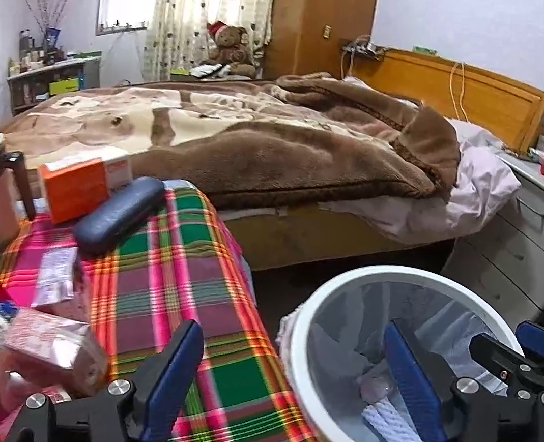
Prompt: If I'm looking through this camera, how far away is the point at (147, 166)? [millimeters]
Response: 613 millimeters

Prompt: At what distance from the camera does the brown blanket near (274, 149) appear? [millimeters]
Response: 674 millimeters

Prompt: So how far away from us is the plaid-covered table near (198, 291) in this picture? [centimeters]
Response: 27.8 centimeters

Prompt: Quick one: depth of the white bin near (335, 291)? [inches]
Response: 11.5 inches

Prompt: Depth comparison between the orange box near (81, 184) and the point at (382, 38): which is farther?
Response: The point at (382, 38)

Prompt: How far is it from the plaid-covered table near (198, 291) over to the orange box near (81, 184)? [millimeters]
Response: 219 millimeters

